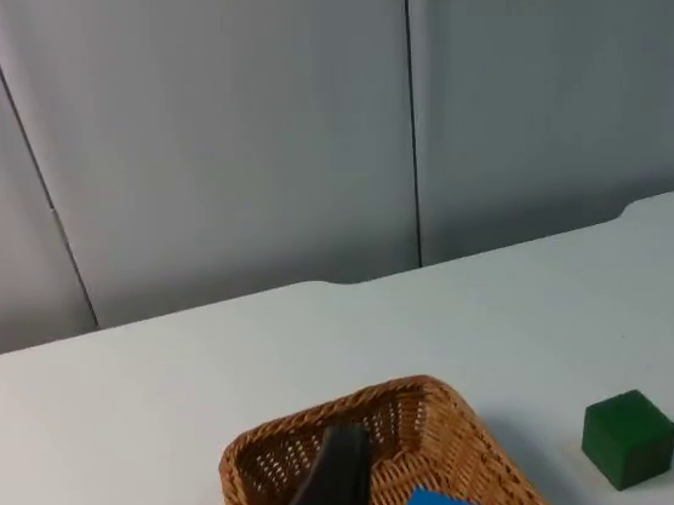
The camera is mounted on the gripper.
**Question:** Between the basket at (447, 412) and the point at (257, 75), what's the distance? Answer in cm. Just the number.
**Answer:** 39.9

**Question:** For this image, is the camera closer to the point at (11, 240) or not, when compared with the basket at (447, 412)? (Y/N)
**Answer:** N

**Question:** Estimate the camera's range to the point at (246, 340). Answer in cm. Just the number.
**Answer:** 78.5

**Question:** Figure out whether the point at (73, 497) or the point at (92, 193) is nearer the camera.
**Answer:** point at (73, 497)

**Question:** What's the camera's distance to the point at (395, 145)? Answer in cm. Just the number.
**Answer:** 86.0

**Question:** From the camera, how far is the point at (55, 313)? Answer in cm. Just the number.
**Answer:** 85.6

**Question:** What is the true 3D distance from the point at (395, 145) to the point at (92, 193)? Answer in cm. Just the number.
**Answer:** 33.7

